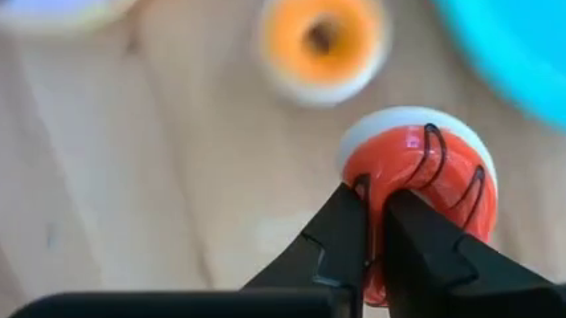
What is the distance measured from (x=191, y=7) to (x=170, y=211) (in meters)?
0.085

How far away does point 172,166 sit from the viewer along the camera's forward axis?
0.615 ft

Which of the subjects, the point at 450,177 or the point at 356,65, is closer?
the point at 450,177

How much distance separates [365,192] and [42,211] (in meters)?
0.150

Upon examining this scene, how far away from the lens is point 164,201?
190 millimetres

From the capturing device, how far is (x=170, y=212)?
0.628 ft

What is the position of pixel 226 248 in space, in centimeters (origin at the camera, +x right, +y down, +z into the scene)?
(-2.3, 3.9, 19.5)

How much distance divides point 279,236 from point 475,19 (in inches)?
4.94

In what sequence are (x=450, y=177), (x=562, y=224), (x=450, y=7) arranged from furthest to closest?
(x=562, y=224), (x=450, y=7), (x=450, y=177)

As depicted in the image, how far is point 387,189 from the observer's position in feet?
0.308

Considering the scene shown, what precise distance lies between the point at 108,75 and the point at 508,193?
184 millimetres

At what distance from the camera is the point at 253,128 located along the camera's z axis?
185 millimetres

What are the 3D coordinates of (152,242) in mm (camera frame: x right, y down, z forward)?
(-55, 35, 194)

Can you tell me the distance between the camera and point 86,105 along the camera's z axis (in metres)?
0.182

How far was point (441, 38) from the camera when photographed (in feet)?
0.587

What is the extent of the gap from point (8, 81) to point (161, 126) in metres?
0.059

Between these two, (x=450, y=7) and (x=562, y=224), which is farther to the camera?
(x=562, y=224)

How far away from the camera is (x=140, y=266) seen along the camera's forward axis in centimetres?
19.6

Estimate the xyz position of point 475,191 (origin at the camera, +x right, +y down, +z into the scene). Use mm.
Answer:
(44, 8, 95)

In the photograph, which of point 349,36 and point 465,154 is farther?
point 349,36

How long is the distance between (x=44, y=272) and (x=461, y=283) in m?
0.185

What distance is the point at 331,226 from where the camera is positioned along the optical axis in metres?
0.079

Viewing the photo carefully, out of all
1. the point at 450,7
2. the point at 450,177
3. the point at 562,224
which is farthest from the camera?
the point at 562,224
